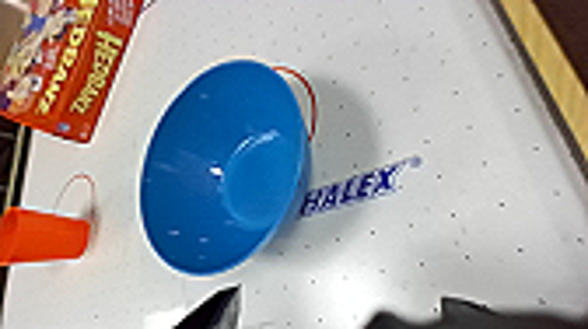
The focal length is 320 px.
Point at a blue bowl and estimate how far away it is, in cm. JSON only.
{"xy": [222, 180], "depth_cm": 30.0}
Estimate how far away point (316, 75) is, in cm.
27.2
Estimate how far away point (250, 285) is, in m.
0.257
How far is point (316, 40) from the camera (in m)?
0.281
